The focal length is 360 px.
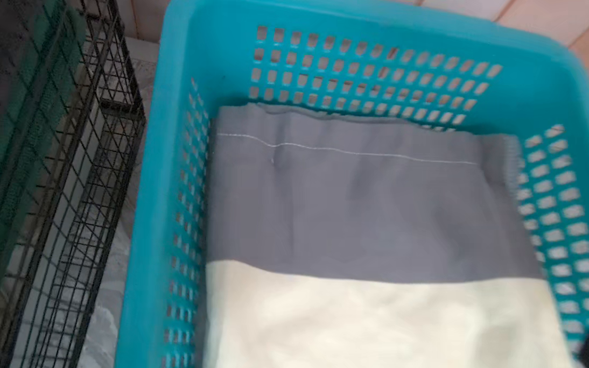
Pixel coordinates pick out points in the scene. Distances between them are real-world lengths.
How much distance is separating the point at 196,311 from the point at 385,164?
0.140 m

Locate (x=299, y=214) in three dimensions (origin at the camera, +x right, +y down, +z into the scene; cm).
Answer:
(0.2, 1.7, 20.6)

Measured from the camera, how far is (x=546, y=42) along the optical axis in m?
0.224

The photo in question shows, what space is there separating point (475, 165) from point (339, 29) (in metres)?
0.125

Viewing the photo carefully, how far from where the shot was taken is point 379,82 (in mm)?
239

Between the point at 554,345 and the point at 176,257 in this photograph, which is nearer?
the point at 176,257

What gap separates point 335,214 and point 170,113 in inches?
4.09

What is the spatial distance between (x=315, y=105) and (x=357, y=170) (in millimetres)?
56

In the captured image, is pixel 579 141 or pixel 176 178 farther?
pixel 579 141

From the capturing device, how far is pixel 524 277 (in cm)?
20.7

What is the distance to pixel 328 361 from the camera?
181 millimetres

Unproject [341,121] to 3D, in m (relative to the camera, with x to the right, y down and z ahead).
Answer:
(0.029, -0.037, 0.239)

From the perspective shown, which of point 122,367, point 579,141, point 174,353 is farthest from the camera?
point 579,141

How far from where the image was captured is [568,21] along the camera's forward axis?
0.985 ft

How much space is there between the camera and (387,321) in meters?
0.195

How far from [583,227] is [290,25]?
0.191 m

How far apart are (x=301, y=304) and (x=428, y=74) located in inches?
6.06

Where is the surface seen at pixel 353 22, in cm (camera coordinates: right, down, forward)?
(3.1, -8.0, 20.4)

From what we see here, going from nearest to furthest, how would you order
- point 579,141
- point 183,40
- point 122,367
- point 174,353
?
point 122,367 < point 174,353 < point 183,40 < point 579,141

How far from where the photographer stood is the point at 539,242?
224 mm

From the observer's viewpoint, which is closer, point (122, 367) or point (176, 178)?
point (122, 367)

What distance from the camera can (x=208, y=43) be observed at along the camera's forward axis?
8.04 inches

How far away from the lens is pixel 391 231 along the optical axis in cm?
21.4
